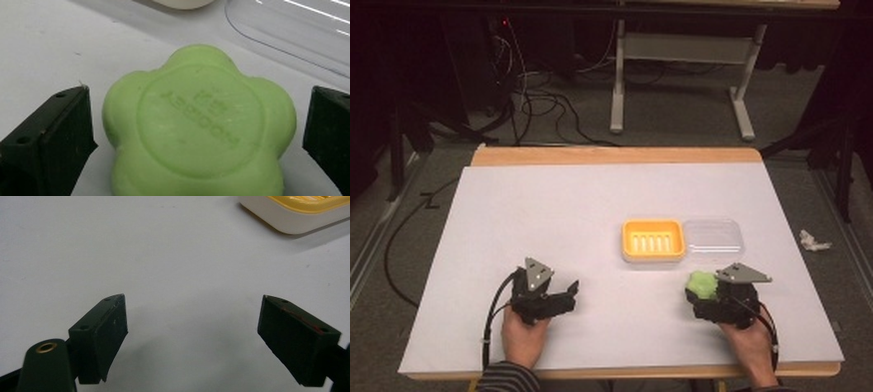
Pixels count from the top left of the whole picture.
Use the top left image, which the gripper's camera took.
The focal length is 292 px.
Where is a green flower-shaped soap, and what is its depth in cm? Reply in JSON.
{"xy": [198, 137], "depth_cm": 8.5}
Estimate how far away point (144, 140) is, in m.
0.085
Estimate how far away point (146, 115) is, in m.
0.088
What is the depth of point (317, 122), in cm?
8.9
